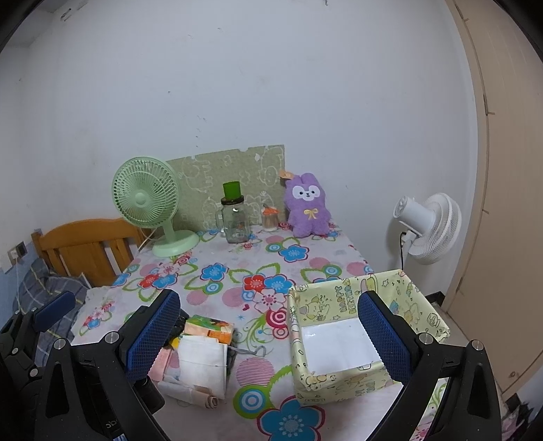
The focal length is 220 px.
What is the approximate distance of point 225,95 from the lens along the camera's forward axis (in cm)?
63.6

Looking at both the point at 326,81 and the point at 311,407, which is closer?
the point at 311,407

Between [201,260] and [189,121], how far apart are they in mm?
475

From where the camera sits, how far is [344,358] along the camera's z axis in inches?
10.16

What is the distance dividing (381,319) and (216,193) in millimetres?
736

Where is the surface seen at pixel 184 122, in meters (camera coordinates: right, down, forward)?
(-0.304, -0.347, 0.656)

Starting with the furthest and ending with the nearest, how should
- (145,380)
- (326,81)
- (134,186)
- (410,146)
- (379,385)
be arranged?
(410,146) > (326,81) > (134,186) > (379,385) > (145,380)

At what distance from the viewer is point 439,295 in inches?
42.39

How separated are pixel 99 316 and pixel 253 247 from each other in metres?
0.479

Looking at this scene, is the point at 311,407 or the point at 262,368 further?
the point at 262,368

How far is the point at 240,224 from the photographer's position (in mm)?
655

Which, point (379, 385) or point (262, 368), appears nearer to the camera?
point (379, 385)

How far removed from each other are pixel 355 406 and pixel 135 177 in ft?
2.195

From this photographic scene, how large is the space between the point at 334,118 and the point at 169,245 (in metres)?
0.716

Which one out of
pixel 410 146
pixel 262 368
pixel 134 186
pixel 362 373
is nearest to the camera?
pixel 362 373

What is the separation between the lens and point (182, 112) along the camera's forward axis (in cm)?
64.2

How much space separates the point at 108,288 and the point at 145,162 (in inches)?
19.06

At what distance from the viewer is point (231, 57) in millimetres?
582

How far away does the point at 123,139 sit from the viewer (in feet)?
2.112

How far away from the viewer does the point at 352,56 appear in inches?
23.40

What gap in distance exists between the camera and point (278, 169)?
74.3 centimetres

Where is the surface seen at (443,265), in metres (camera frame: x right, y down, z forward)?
(1.051, 0.258, 0.978)

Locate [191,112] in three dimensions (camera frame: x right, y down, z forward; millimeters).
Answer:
(-275, -379, 646)
